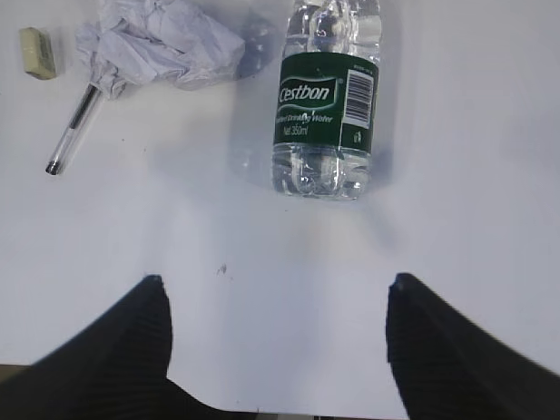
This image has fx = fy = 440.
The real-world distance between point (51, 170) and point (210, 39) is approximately 0.157 m.
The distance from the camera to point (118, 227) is 0.332 m.
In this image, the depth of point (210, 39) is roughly 0.280 m.
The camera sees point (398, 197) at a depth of 0.305 m.
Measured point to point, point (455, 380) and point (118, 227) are 0.294 m apart.
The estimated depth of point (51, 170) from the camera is 0.332 m.
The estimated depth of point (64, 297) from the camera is 0.337 m.
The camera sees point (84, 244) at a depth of 0.335 m.
